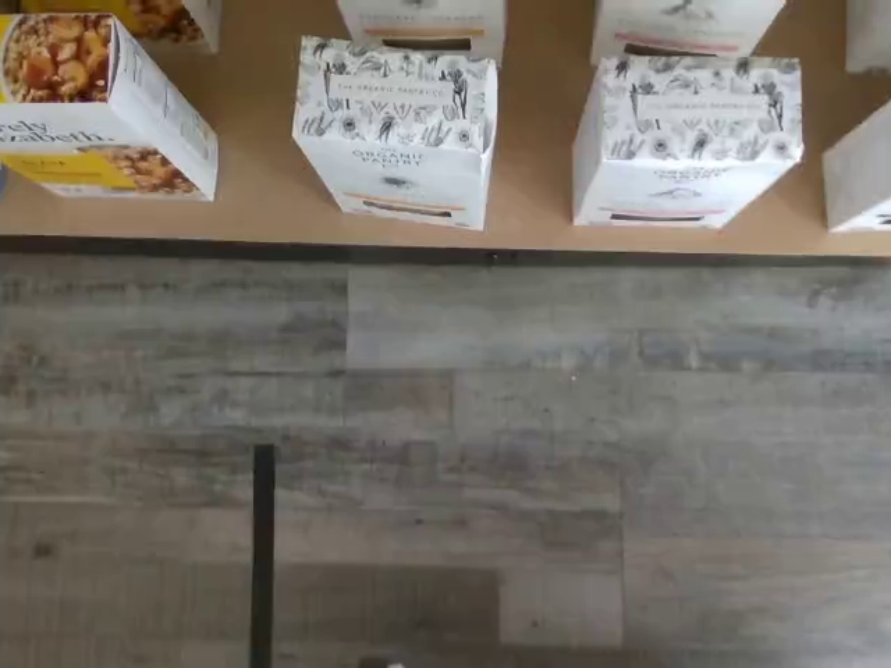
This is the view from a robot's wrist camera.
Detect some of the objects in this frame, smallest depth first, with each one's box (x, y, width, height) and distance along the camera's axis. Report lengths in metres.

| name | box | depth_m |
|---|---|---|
| white patterned box | [574, 56, 231, 172] | 0.511 |
| yellow and white cereal box | [0, 14, 217, 186] | 0.513 |
| white patterned box | [292, 36, 205, 194] | 0.515 |
| white patterned box | [823, 103, 68, 129] | 0.622 |

